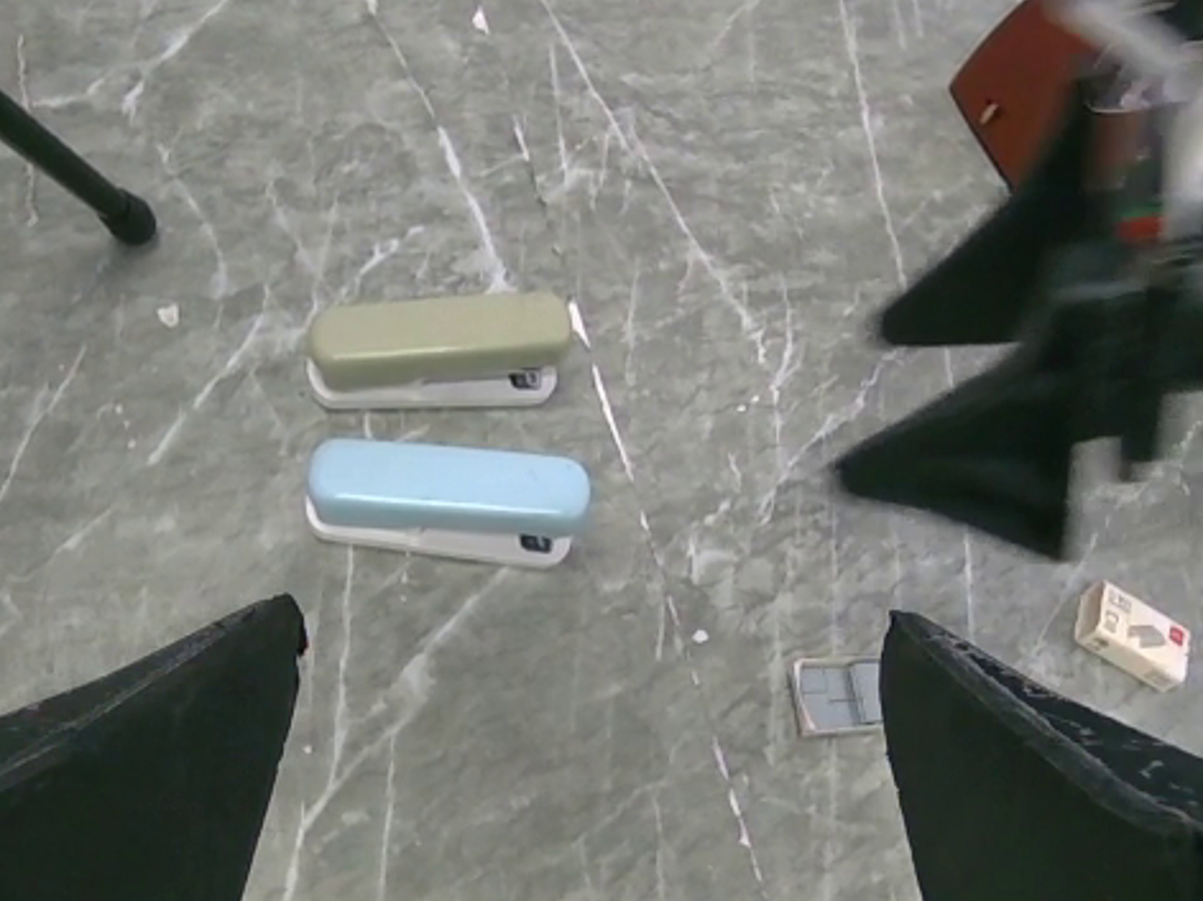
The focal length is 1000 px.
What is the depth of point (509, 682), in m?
0.392
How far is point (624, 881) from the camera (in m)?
0.374
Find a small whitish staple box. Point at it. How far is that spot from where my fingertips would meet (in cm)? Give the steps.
Where the fingertips would meet: at (587, 628), depth ≈ 14.9 cm
Small whitish staple box: at (1122, 629), depth ≈ 48.6 cm
Forward = object depth - fingertip depth = 48.6 - 14.9 = 33.7 cm
Right of the fingertips ≈ 24.8 cm
Down from the fingertips ≈ 4.1 cm
Straight-line distance = √(forward² + right² + down²) = √(33.7² + 24.8² + 4.1²) = 42.0 cm
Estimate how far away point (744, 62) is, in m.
0.601
